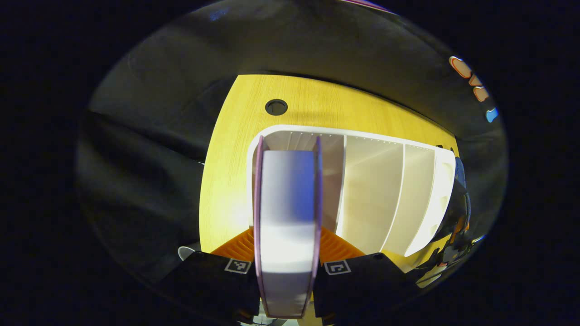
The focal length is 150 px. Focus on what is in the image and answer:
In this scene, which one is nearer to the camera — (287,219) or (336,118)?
(287,219)

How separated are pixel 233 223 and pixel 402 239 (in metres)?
0.371

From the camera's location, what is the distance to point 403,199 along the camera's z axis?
0.739 ft

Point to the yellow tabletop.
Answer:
(226, 172)

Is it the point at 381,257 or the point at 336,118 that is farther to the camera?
the point at 336,118

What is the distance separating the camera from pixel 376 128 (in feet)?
1.082

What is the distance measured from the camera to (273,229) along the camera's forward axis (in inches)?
3.21

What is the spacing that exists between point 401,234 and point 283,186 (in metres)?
0.303

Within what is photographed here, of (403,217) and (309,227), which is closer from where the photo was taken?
(309,227)

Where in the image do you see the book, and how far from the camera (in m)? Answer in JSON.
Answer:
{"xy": [287, 217], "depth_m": 0.084}

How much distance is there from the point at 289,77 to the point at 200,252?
40.5cm

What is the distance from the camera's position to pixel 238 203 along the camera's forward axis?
0.932ft

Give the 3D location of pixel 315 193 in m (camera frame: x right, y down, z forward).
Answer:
(0.016, 0.020, 0.090)

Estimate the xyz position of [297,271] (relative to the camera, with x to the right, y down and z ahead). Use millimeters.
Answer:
(5, 80, 72)

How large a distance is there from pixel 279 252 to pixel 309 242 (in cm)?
2.0

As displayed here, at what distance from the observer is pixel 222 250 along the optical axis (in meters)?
0.082

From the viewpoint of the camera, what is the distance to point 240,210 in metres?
0.284

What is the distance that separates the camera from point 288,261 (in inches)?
2.96

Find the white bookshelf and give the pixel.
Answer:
(389, 189)

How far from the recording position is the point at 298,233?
0.082 meters
